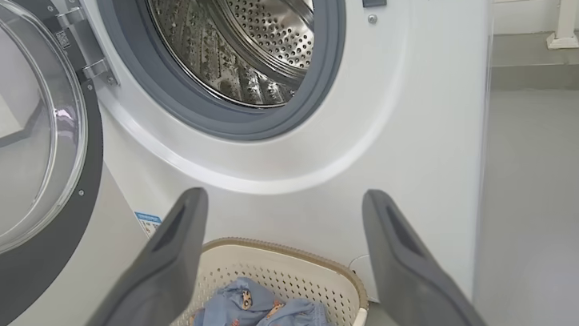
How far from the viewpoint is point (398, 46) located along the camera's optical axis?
1.265 ft

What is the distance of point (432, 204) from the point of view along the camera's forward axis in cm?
45.2

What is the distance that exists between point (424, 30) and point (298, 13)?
46.5 centimetres

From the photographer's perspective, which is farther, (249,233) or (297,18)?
(297,18)

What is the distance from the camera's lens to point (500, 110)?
3.391 feet

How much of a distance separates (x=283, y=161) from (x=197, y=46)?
1.190ft

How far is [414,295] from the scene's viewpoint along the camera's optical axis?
75mm

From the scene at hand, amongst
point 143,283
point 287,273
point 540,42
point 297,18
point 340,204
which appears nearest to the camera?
point 143,283

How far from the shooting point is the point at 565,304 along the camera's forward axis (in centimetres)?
56.6

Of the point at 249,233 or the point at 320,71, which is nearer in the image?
the point at 320,71

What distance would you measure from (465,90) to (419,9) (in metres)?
0.085

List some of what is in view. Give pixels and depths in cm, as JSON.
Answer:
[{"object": "basket", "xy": [337, 284], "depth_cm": 53.3}]

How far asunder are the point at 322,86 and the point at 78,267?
0.706 m

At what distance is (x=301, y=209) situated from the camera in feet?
1.777

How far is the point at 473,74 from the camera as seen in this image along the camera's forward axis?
0.356 m

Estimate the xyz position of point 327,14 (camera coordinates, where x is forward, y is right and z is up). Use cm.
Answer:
(39.4, 3.6, 14.7)

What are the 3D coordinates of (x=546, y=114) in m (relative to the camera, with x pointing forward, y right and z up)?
(0.981, 0.624, 0.119)

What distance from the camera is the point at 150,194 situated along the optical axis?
67.4 centimetres
